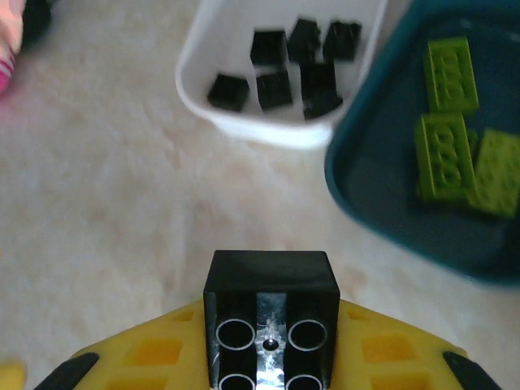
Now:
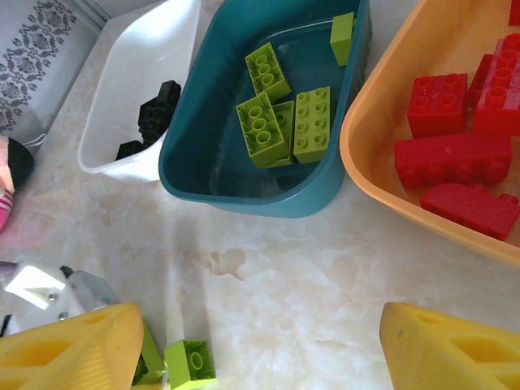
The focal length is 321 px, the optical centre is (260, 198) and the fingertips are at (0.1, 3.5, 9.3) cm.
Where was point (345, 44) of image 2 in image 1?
out of view
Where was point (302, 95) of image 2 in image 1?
[499, 137]
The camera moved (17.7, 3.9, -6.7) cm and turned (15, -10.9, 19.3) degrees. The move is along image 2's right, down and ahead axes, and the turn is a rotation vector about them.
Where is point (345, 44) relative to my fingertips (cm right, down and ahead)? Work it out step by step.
Same point in image 1: out of view, so can't triangulate
Depth ≈ 28.4 cm
Right of the camera ≈ 7.7 cm
Down from the camera ≈ -13.8 cm
From the fingertips = (right, down, depth) - fingertips = (7.7, -13.8, 28.4) - (0.1, 3.5, 9.3) = (7.6, -17.3, 19.1) cm
Would the fingertips close on that exact spot? no
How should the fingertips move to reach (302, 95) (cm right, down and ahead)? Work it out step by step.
Same point in image 1: (499, 137)
Lens distortion: small
Corrected for the turn = (499, 137) rotated by (-15, 10.9, -19.3) degrees = (567, 122)
Disparity in x = 567 - 302 = 265 px
Pixels from centre = 567 - 260 = 307 px
Depth = (focal length * move right - pixels from centre * move ahead) / disparity = (321 * 17.7 - 307 * (-6.7)) / 265 = (5681.7 - (-2056.9)) / 265 = 7738.6 / 265 = 29.2 cm
Right of the camera = (x - centre x) * depth / focal length = (302 - 260) * 29.2 / 321 = 3.8 cm
Down from the camera = (y - centre y) * depth / focal length = (95 - 198) * 29.2 / 321 = -9.4 cm
From the fingertips = (right, down, depth) - fingertips = (3.8, -9.4, 29.2) - (0.1, 3.5, 9.3) = (3.7, -12.9, 19.9) cm
Would the fingertips close on that exact spot? no
